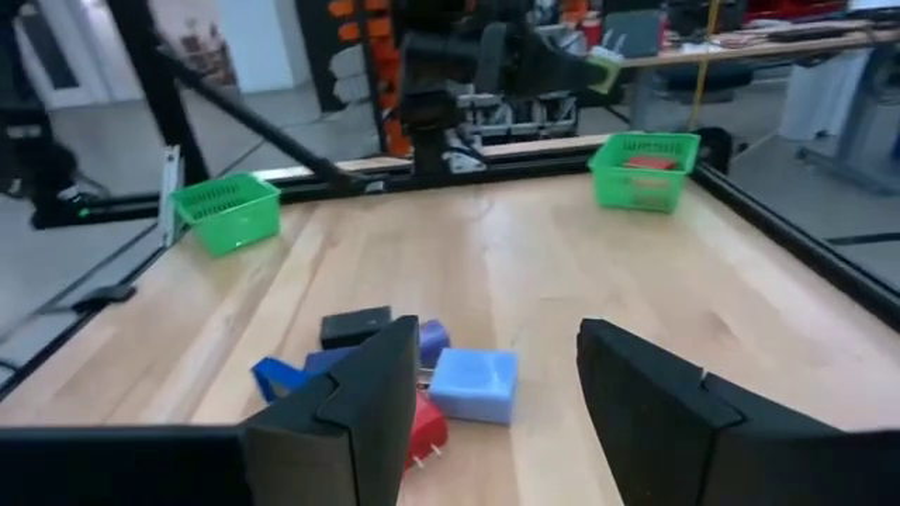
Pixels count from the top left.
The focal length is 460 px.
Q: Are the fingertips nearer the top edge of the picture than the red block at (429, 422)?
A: Yes
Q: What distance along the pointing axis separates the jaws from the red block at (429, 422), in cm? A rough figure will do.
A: Approximately 13 centimetres
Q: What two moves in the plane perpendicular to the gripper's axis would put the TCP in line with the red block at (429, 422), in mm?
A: Left by 25 millimetres, down by 140 millimetres
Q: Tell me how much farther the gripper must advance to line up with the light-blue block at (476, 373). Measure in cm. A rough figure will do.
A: Approximately 17 centimetres
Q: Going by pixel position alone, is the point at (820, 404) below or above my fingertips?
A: Below
